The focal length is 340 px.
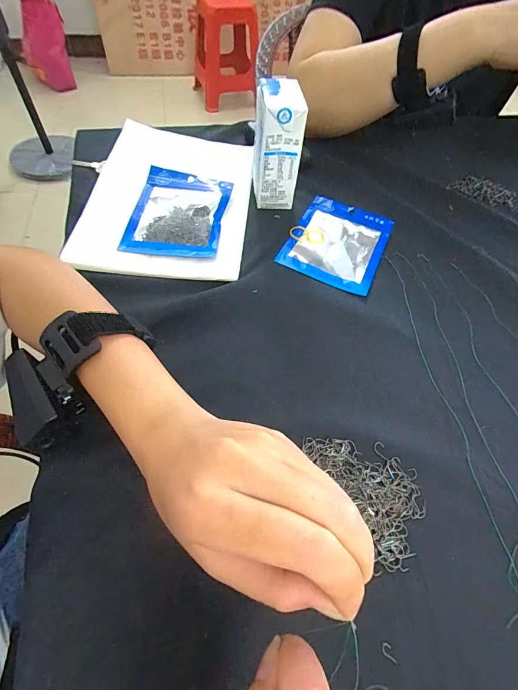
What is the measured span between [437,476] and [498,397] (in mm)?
99

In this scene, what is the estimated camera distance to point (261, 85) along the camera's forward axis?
33.2 cm

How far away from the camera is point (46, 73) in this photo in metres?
2.08

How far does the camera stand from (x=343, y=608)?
12.1 centimetres

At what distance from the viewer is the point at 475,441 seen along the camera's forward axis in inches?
10.18

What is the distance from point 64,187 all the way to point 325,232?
1.80 meters

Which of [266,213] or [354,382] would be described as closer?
[354,382]

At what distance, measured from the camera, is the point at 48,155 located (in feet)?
6.06

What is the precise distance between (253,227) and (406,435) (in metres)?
0.27

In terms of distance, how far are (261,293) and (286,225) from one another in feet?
0.36

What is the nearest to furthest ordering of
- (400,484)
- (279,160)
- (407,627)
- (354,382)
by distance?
(407,627), (400,484), (354,382), (279,160)

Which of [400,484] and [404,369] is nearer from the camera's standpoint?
[400,484]

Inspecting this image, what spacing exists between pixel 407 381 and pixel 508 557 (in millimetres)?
131

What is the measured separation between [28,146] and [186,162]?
192.3 cm

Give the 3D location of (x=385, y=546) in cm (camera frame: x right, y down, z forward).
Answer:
(8.2, 13.0, 21.7)

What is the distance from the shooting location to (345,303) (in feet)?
1.07

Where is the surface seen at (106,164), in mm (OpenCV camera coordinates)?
(-193, -229, 437)

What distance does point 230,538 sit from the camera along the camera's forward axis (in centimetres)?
11.4

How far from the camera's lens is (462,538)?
0.738ft

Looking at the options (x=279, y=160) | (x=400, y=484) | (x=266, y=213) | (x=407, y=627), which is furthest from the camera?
(x=266, y=213)

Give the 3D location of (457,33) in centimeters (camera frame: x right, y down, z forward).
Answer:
(18.8, -29.3, 32.2)

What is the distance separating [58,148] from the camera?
195.7cm

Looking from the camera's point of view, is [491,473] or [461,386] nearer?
[491,473]
